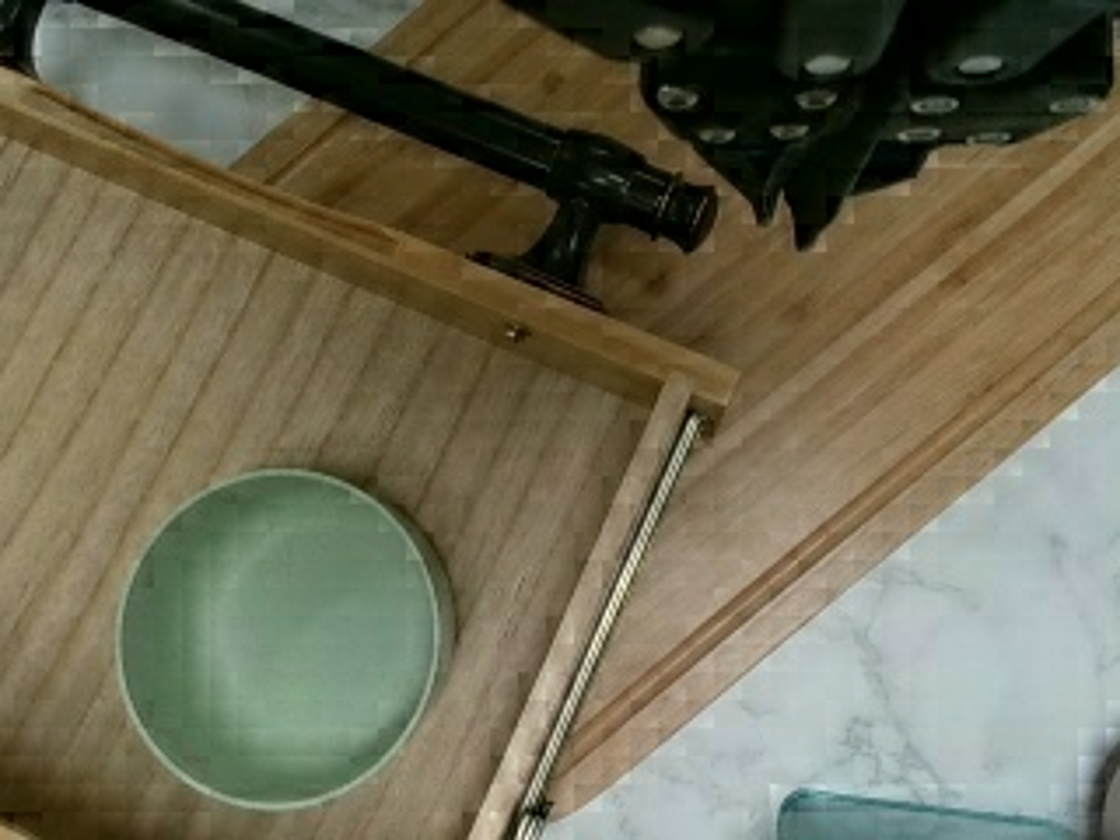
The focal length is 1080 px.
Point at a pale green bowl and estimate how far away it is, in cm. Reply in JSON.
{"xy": [281, 635], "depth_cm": 41.5}
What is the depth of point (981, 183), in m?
0.433
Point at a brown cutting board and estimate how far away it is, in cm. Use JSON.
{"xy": [939, 351], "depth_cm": 42.6}
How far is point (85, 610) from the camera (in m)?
0.425
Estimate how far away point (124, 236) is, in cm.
44.2
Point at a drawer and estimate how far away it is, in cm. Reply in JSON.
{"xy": [29, 330], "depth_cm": 44.2}
